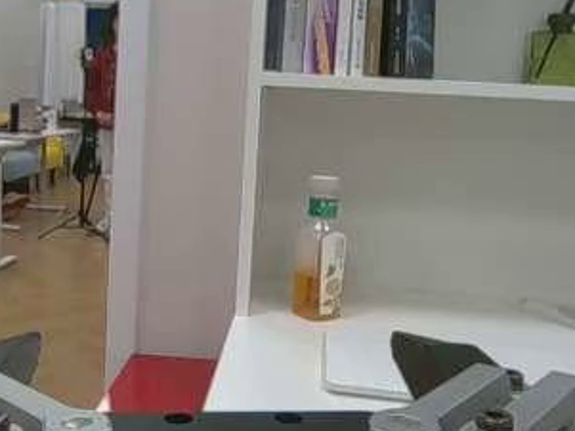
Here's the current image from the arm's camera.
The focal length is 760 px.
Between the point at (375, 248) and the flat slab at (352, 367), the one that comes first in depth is the flat slab at (352, 367).
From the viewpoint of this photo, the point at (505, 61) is 1.24 meters away.
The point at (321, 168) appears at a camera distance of 1.25 meters.
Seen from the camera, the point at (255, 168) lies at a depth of 1.03 meters.
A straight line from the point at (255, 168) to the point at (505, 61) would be 0.48 meters long.
